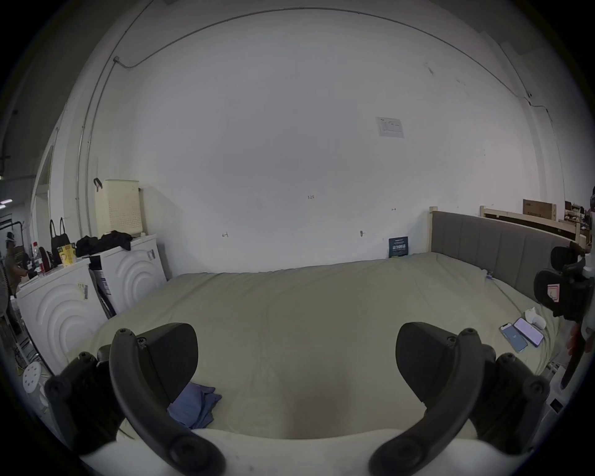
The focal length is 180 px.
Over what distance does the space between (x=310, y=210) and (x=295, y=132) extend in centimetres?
57.2

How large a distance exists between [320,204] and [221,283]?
0.83 metres

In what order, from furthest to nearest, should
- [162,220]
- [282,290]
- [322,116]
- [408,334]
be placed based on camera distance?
[162,220] > [322,116] > [282,290] > [408,334]

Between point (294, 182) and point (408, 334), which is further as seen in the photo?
point (294, 182)

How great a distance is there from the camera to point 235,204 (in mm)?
1203

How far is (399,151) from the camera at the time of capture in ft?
3.59

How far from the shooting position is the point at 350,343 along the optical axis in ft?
1.55

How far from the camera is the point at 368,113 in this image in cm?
104.3

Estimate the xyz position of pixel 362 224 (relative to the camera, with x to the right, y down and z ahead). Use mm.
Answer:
(466, -105, 1215)

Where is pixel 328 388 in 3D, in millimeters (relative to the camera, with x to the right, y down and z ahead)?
(77, 372, 329)

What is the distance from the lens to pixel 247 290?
2.985ft

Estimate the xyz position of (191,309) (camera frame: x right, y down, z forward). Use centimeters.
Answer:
(-51.2, 34.3, 70.8)

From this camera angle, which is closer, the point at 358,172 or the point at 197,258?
the point at 358,172

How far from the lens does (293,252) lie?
1.26m

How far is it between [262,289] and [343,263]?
59.1cm

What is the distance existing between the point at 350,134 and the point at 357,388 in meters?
1.38

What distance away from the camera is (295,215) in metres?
1.21

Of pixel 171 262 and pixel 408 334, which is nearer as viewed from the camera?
pixel 408 334

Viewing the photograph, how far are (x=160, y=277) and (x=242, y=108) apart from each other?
1481 mm

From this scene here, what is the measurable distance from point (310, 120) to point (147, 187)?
1.52 m

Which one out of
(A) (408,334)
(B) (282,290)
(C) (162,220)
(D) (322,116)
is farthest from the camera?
(C) (162,220)

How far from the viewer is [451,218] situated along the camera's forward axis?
2.911 feet

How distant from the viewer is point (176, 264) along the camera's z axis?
131.0cm
